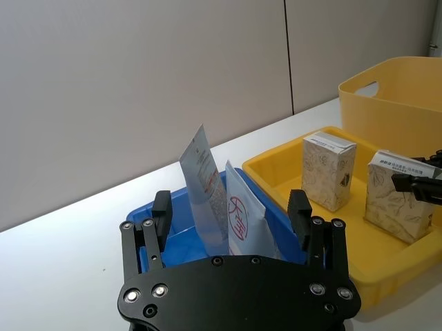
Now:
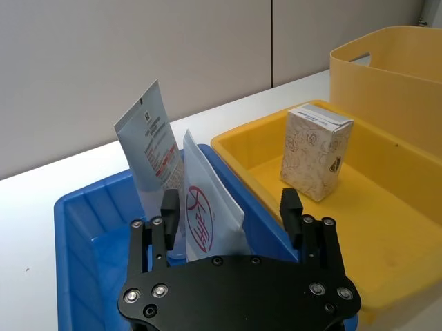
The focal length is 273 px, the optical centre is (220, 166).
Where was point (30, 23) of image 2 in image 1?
[102, 82]
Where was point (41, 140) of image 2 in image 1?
[105, 169]
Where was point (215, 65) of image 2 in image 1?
[242, 99]
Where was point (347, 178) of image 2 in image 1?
[358, 192]
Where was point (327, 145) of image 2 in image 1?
[335, 165]
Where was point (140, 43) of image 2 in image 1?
[181, 88]
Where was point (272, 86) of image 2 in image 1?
[293, 113]
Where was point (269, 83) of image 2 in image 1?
[291, 111]
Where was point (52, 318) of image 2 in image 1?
hidden
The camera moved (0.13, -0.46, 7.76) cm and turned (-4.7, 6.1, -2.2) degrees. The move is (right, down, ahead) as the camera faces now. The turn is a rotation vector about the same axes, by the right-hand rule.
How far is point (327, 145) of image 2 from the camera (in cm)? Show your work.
In image 1: (335, 165)
Lens distortion: small
With the camera's turn undone = (335, 165) rotated by (4.7, -6.1, 2.2) degrees = (303, 147)
Parallax in x = 303 − 327 = -24 px
Pixels from centre = 303 − 220 = 83 px
Depth = (focal length × move right − pixels from centre × move ahead) ÷ parallax = (273 × 0.13 − 83 × 7.76) ÷ (-24) = (35.49 − 644.08) ÷ (-24) = -608.59 ÷ (-24) = 25.4 cm
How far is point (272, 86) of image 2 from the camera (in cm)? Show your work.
In image 1: (293, 113)
Lens distortion: small
With the camera's turn undone = (293, 113) rotated by (4.7, -6.1, 2.2) degrees = (266, 93)
Parallax in y = 93 − 86 = 7 px, too small to triangulate
Depth ≈ 61.4 cm
